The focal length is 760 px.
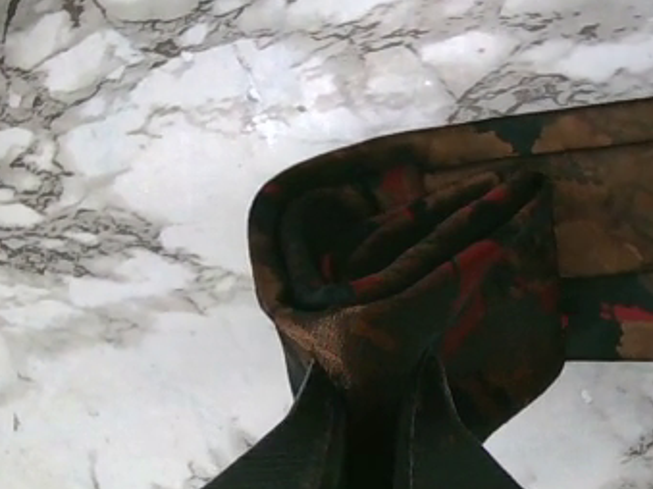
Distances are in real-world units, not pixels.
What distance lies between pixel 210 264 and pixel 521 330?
11.2cm

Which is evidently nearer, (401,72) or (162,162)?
(401,72)

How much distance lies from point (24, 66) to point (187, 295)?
0.285 ft

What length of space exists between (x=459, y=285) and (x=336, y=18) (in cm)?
10.1

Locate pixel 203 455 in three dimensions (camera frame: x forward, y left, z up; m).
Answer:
(0.258, 0.041, -0.071)

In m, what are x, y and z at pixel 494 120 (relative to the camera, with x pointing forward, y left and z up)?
(0.195, -0.044, 0.032)

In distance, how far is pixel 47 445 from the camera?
11.11 inches

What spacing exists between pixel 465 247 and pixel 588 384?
0.087 meters

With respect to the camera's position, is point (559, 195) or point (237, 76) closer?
point (559, 195)

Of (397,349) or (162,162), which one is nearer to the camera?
(397,349)

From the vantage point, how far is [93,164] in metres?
0.248

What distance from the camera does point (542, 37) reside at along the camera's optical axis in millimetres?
191

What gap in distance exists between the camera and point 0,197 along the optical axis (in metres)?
0.264

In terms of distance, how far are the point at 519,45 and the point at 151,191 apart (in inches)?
4.73

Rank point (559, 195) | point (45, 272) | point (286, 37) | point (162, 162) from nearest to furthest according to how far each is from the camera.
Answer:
point (559, 195) < point (286, 37) < point (162, 162) < point (45, 272)

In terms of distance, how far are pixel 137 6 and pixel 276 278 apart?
4.90 inches

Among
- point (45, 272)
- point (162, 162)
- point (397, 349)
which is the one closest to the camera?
point (397, 349)

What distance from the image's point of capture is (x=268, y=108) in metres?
0.222

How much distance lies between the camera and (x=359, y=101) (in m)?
0.212

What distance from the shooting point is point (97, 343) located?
263 mm

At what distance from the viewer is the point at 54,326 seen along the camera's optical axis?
10.56 inches

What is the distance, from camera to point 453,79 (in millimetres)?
201

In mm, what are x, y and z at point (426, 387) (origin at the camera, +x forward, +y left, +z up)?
(121, -16, -23)
